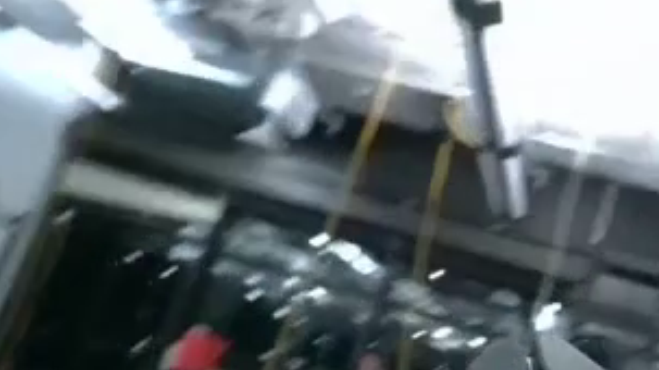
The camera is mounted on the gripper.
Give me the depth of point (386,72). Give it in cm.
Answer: 448.5 centimetres
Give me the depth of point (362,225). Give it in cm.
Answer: 493.6 centimetres
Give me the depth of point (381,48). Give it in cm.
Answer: 427.3 centimetres
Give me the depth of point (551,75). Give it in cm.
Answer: 359.9 centimetres
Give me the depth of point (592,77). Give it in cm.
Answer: 348.2 centimetres
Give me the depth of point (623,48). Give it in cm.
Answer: 318.0 centimetres
